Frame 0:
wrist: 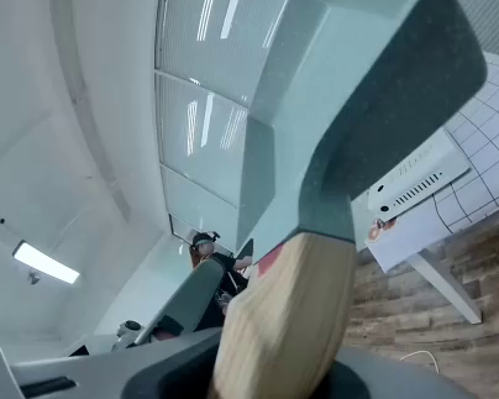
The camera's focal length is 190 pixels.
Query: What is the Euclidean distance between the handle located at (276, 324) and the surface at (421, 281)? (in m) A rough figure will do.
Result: approx. 1.3m
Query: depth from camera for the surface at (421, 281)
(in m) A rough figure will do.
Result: approx. 0.8m
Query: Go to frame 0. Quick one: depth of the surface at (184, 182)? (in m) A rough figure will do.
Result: approx. 2.2m
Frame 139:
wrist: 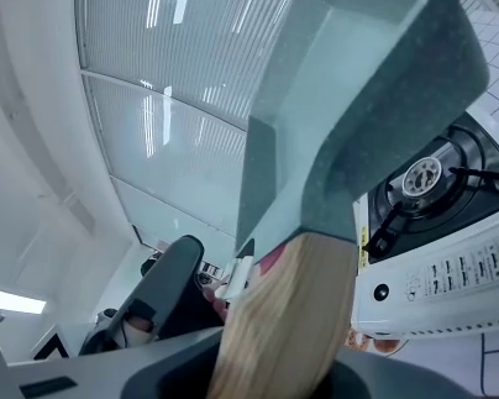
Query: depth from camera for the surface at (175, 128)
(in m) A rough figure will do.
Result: approx. 1.1m
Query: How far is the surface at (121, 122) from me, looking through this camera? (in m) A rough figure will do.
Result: approx. 1.2m
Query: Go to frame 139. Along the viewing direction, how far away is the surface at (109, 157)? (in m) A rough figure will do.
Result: approx. 1.5m
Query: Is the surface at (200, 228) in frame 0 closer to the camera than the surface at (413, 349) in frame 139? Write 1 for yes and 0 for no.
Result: 0
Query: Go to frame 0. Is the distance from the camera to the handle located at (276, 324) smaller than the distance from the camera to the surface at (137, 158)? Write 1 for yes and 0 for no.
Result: 1
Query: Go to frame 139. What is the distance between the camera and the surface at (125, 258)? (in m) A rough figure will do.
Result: approx. 3.1m
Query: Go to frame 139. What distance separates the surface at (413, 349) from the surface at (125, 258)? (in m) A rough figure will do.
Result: approx. 4.0m
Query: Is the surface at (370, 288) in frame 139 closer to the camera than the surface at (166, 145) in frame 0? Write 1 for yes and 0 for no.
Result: 1
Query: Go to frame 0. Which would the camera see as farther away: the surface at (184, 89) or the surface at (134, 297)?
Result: the surface at (134, 297)
